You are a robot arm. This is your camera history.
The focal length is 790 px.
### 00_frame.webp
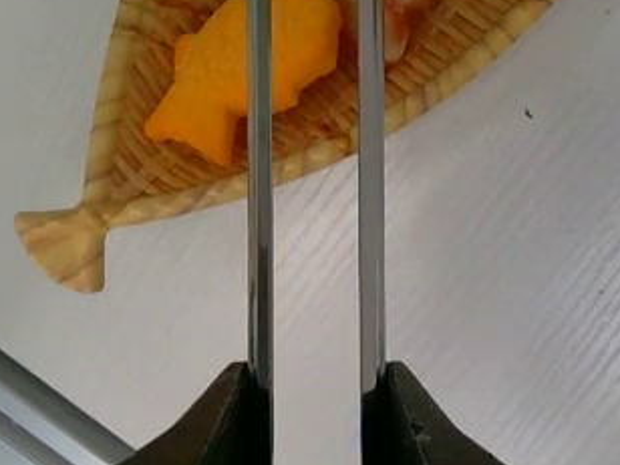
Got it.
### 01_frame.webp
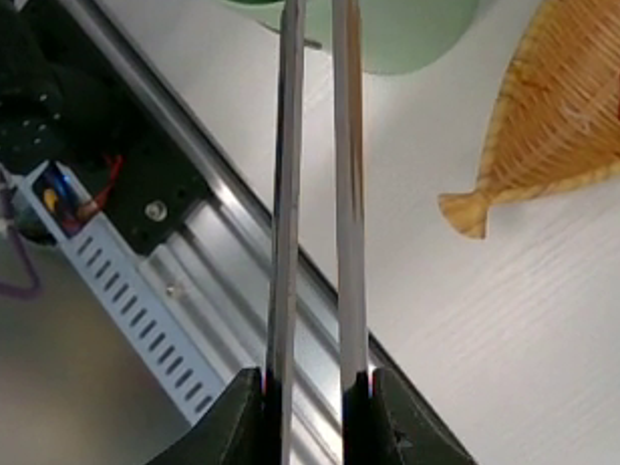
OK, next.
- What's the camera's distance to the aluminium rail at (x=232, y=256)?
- approx. 51.5 cm
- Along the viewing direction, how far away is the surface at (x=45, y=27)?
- approx. 56.0 cm
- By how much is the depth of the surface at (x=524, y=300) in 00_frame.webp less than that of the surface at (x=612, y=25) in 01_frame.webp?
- 15.8 cm
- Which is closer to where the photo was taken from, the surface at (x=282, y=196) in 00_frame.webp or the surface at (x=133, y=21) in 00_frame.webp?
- the surface at (x=133, y=21) in 00_frame.webp
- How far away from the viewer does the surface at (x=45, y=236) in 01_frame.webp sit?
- approx. 57.9 cm
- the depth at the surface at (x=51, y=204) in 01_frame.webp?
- approx. 57.3 cm
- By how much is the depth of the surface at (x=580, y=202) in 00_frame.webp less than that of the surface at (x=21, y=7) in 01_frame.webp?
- 34.5 cm
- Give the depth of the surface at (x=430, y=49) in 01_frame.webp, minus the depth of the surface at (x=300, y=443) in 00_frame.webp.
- 16.1 cm
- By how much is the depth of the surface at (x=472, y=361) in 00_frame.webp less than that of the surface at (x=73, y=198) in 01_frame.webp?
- 30.9 cm
